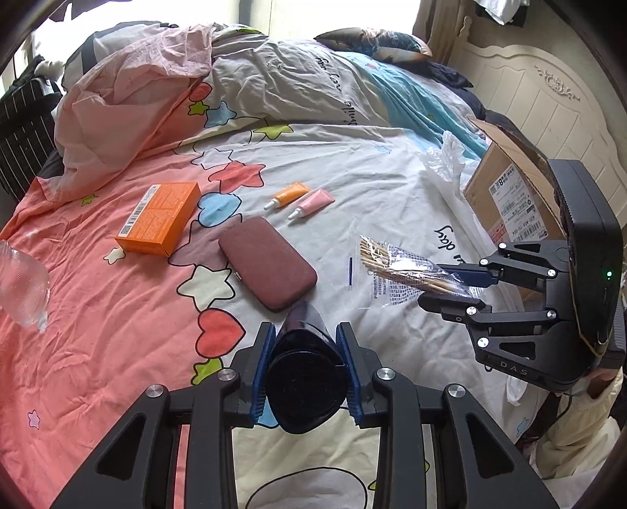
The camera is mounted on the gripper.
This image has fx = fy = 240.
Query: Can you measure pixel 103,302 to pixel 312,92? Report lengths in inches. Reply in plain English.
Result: Measured in 3D, the distance from pixel 103,302 to pixel 312,92 is 18.9 inches.
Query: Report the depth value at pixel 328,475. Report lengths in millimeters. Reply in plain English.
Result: In this image, the depth of pixel 328,475 is roughly 148 millimeters.
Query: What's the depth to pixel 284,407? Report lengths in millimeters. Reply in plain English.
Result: In camera coordinates, pixel 284,407 has a depth of 84 millimeters.
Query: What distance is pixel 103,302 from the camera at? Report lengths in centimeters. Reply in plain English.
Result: Pixel 103,302 sits 19.5 centimeters from the camera.
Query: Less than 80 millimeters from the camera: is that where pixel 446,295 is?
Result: no
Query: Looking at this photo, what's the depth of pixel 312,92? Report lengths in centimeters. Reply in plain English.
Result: The range from the camera to pixel 312,92 is 37.7 centimeters.
